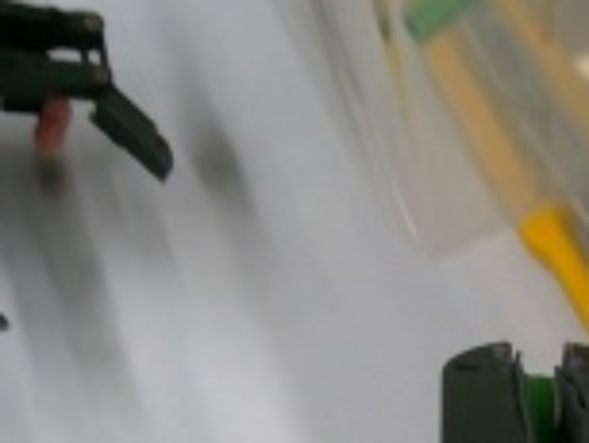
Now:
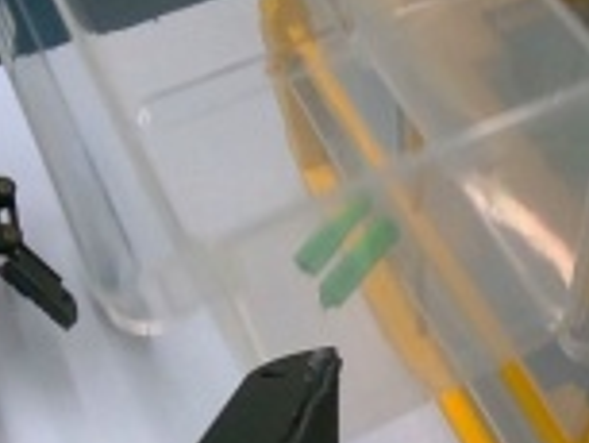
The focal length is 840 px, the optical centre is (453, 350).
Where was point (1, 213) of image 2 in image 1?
[91, 54]
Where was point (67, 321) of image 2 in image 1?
[162, 170]
